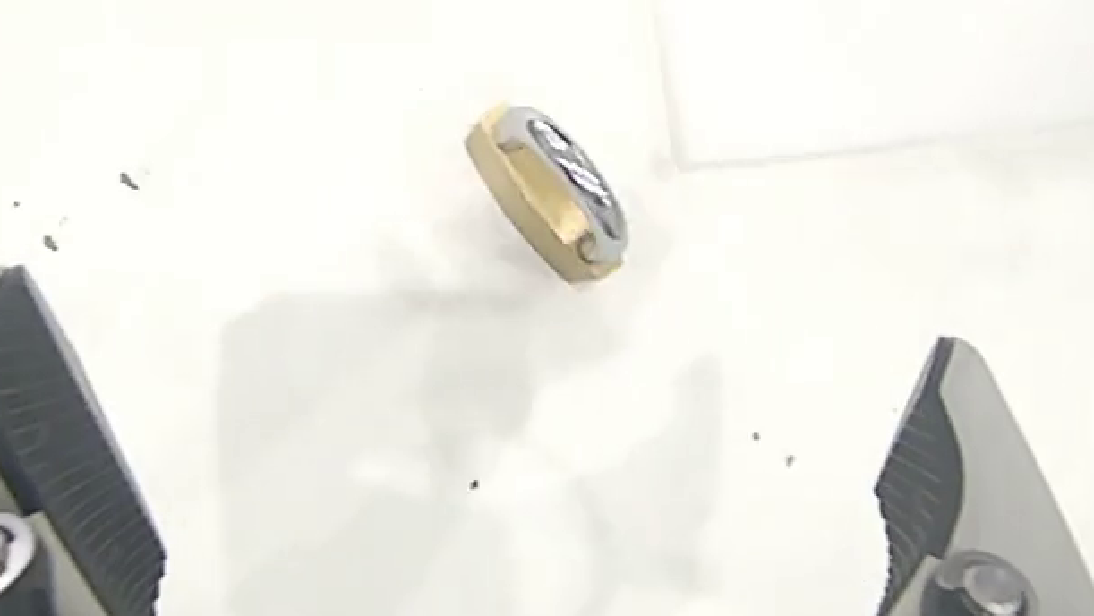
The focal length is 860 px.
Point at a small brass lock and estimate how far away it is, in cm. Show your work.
Location: (550, 201)
Edge pixels: (495, 107), (607, 274)
Span in pixels = sqrt((607 - 495)^2 + (274 - 107)^2) = 201 px
Physical span ≈ 4.5 cm
Distance from the camera = focal length * physical span / span in pixels = 860 * 4.5 / 201 = 19.3 cm
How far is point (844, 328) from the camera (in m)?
0.24
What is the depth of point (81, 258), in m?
0.21
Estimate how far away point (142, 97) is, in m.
0.21
